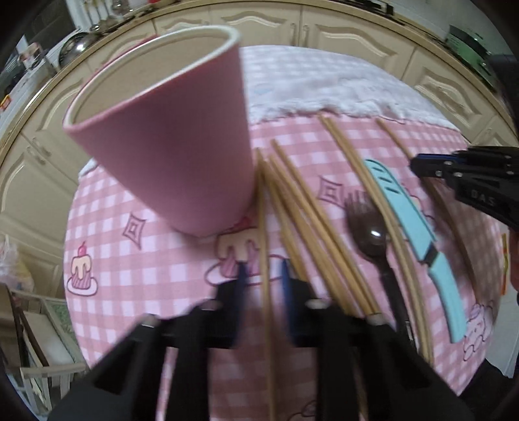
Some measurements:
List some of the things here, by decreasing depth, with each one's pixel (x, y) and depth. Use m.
1. wooden chopstick: [285, 191], 0.146 m
2. wooden chopstick: [289, 241], 0.133 m
3. wooden chopstick: [341, 255], 0.126 m
4. wooden chopstick: [406, 263], 0.121 m
5. wooden chopstick: [267, 308], 0.118 m
6. pink cup: [166, 118], 0.048 m

